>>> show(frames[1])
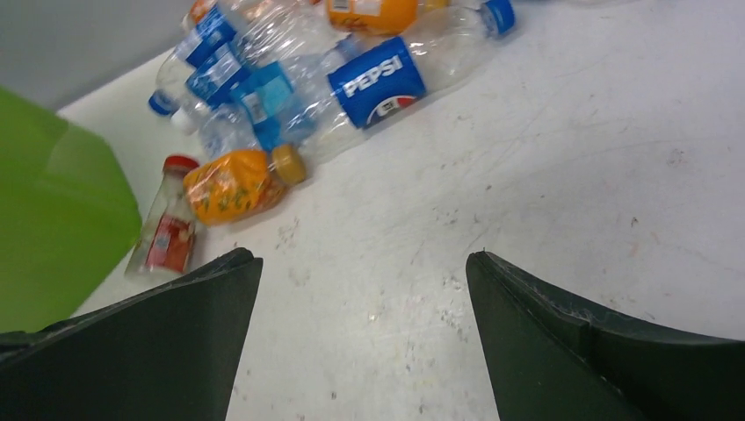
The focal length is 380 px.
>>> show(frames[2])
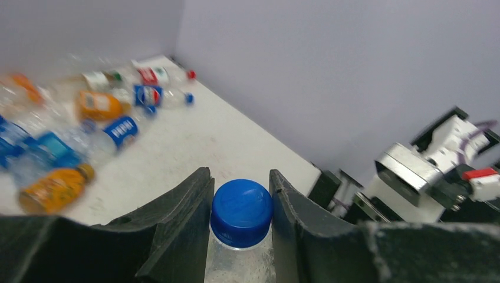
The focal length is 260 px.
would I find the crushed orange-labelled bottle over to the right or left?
left
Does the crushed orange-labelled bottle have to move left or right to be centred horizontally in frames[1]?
right
